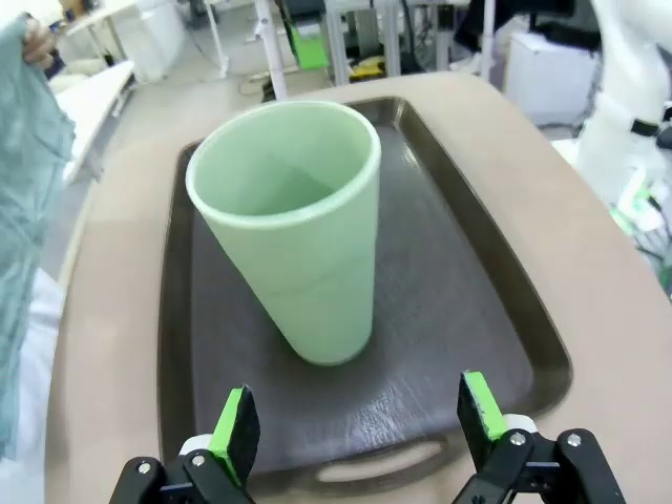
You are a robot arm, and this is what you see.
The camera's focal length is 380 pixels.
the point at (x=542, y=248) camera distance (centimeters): 31.7
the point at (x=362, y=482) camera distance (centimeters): 22.0
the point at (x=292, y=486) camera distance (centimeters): 22.2
